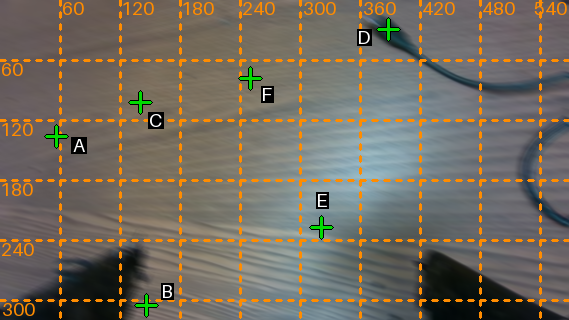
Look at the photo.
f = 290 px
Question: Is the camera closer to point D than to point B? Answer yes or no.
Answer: Yes.

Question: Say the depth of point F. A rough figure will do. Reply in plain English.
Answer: The distance between the lens and point F is 291 mm.

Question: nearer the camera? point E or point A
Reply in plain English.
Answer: Of point E and point A, the camera is closer to point E.

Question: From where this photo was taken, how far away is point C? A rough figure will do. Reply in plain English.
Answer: The range from the camera to point C is 334 mm.

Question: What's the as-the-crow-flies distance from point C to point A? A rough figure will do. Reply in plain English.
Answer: The vector from point C to point A has a length of 142 mm.

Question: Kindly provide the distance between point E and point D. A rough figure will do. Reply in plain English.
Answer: The direct distance between point E and point D works out to 178 mm.

